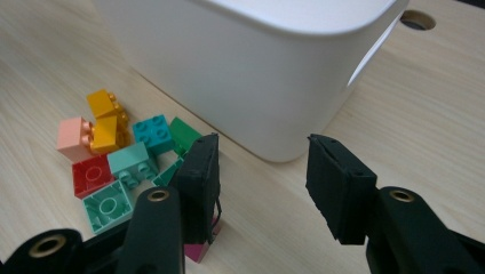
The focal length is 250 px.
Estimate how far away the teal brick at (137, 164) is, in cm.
19.3
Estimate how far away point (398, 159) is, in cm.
23.4
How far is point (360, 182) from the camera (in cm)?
7.0
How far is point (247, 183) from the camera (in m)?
0.22
